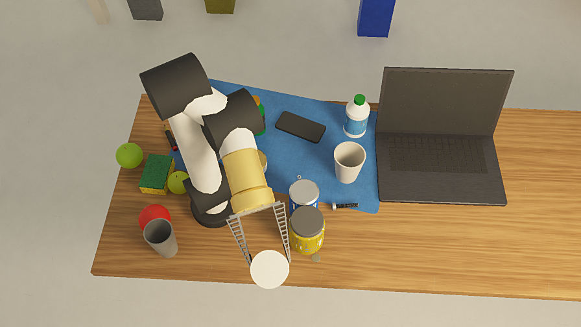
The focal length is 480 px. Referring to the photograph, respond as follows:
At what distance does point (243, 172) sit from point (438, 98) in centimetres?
67.4

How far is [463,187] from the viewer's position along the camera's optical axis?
1.27m

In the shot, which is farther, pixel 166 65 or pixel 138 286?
pixel 138 286

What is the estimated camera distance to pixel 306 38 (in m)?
2.75

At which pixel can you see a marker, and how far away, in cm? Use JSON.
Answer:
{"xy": [170, 139], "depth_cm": 136.1}

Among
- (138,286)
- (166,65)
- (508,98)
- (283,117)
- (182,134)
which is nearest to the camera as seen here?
(166,65)

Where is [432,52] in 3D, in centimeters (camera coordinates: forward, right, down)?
(267.9, 79.6, -62.1)

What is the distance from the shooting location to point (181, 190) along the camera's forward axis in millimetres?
1247

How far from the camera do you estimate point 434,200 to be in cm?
125.4

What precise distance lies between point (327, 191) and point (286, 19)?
1807 mm

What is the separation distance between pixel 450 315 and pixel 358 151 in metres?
1.02

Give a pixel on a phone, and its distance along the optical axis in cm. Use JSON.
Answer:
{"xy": [300, 127], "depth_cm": 138.8}

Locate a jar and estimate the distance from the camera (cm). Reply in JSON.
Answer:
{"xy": [306, 230], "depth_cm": 109.9}

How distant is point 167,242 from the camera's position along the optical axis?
1.10 metres

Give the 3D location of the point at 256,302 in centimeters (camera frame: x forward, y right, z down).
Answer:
(193.9, -13.9, 56.3)

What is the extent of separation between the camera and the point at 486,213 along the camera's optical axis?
1.25 metres

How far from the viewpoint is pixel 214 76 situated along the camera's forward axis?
2.60 meters

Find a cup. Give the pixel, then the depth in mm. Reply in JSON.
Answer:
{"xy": [349, 159], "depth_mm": 1300}

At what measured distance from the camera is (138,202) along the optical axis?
1.27 metres

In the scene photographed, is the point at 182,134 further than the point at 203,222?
No

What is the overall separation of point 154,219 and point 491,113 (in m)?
0.94
